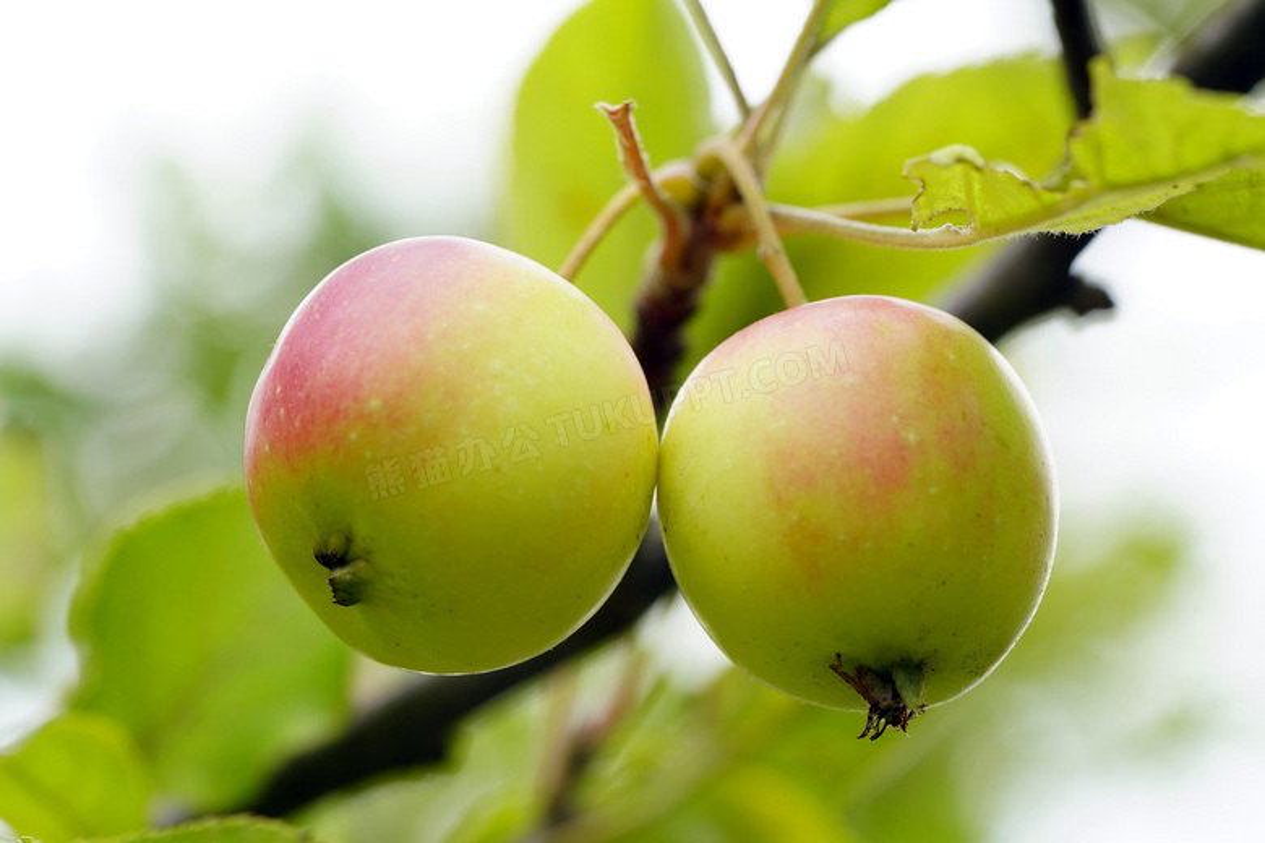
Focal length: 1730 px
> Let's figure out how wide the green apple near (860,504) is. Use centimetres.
4.2 cm
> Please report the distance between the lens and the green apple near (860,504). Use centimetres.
17.0 cm
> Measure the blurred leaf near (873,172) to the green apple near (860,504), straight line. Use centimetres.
11.2 cm
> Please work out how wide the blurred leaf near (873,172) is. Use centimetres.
3.7 cm
